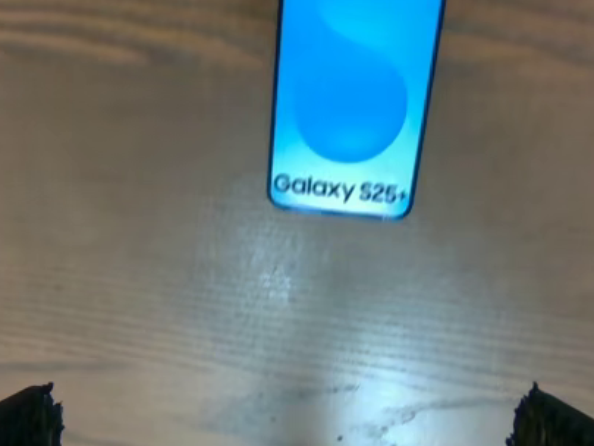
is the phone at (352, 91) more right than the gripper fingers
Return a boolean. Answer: true
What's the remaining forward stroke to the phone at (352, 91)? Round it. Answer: 7 in ahead.
